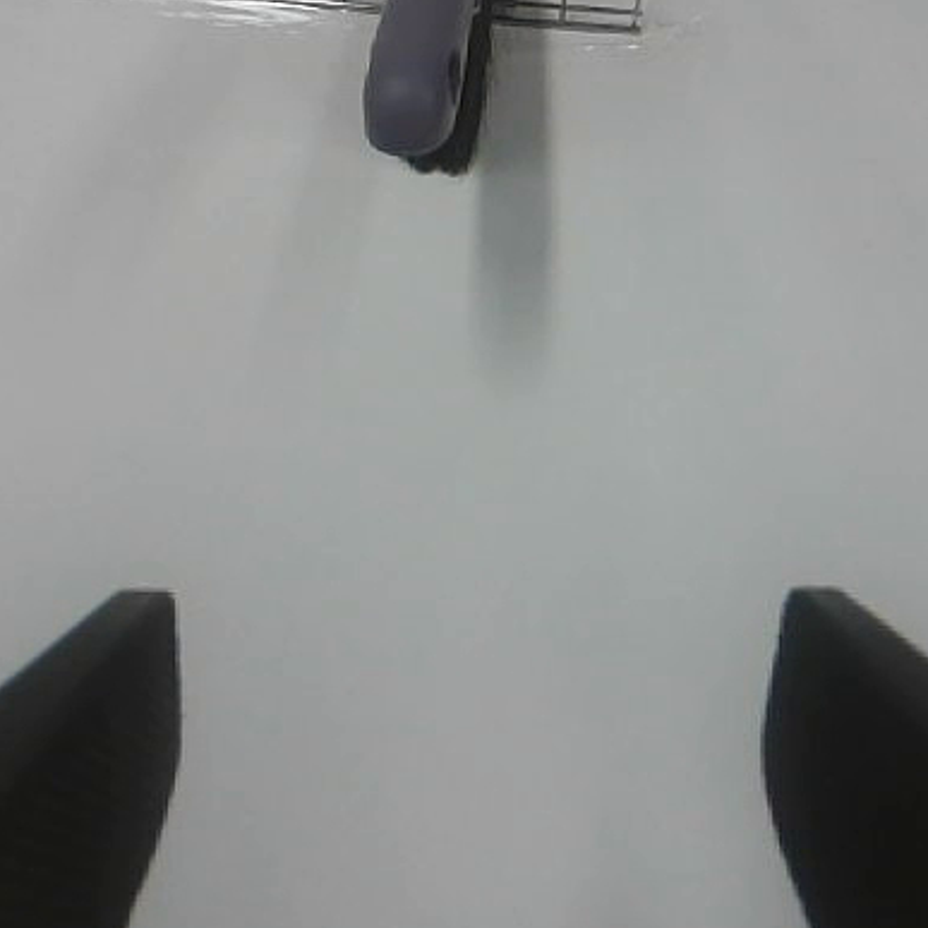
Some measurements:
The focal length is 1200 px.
How far does the brush handle sit to either side of the jaws? The sideways correction needed to align the end effector with the brush handle is 12 mm to the left.
How far ahead, along the approach direction, is the brush handle from the gripper fingers? Along where the gripper points, the separation between its tips and the brush handle is 248 mm.
